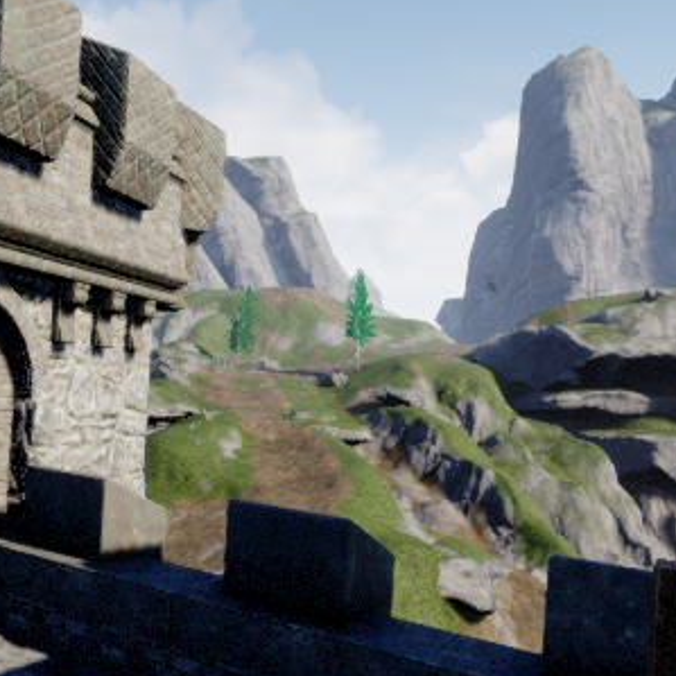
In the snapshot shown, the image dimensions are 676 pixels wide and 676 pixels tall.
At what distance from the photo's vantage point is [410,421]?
62646mm

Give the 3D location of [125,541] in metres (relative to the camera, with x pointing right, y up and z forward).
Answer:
(-2.55, -2.43, 8.18)

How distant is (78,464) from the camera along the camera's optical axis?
33.6 feet

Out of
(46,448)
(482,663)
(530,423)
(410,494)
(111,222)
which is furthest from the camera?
(530,423)

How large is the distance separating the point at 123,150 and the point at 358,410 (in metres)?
60.5

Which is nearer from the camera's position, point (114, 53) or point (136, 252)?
point (114, 53)

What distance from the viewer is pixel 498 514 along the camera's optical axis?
50589 millimetres

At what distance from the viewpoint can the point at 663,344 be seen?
73253 mm

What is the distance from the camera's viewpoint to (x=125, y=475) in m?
11.6

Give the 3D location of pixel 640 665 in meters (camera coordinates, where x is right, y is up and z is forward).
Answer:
(2.15, -2.42, 5.69)

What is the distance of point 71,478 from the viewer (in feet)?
26.5

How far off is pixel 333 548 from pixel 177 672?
2.12 m

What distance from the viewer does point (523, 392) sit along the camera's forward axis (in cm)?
7786

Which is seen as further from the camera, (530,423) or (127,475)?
(530,423)

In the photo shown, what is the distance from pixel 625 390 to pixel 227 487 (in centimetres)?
4458

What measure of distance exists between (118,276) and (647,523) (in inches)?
2701

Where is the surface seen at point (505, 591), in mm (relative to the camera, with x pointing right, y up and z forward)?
(9314, -14889, 44027)

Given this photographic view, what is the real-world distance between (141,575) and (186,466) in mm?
40826

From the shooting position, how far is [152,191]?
10.5m

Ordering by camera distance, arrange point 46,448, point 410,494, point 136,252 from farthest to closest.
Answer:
point 410,494
point 136,252
point 46,448

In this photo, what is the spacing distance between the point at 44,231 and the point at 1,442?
9.40ft

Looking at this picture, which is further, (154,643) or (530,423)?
(530,423)

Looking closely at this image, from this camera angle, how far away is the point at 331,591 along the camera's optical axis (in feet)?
21.9
